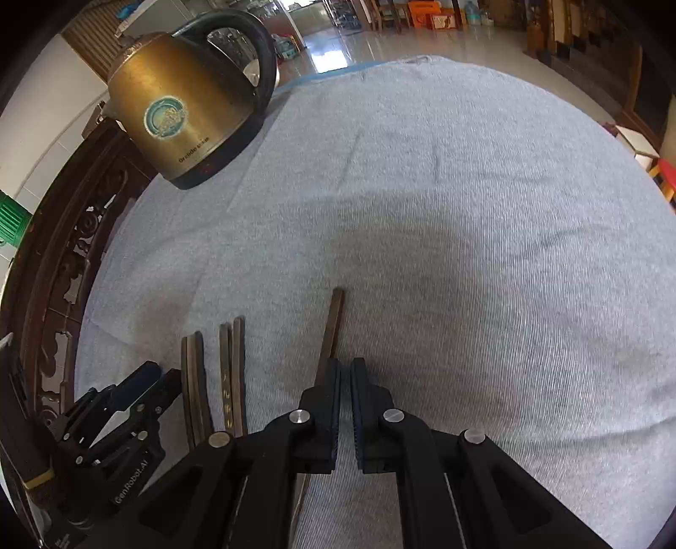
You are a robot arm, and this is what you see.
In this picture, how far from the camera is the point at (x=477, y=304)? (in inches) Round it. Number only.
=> 5
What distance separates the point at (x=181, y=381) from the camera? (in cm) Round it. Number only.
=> 15
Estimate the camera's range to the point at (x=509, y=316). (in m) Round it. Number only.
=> 0.11
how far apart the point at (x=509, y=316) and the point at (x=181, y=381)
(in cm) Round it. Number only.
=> 21
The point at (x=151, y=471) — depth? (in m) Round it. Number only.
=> 0.09
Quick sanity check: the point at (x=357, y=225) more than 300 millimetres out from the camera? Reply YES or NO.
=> NO
